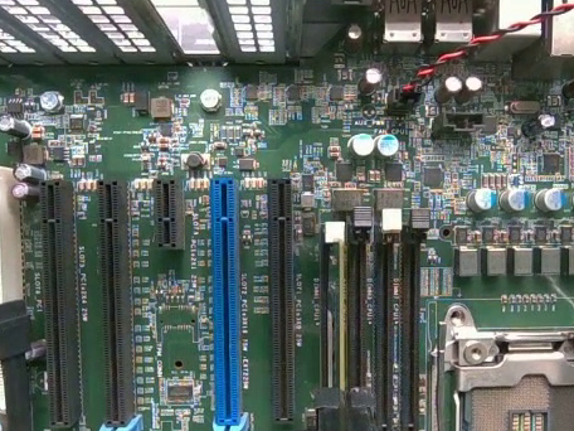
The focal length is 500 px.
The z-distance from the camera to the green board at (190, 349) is 18.9 cm.
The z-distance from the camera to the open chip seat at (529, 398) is 18.5 cm.
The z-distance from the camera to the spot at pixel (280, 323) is 18.4 cm.
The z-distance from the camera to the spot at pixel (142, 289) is 19.0 cm.
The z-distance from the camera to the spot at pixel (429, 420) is 18.7 cm.
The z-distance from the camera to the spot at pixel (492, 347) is 18.5 cm.
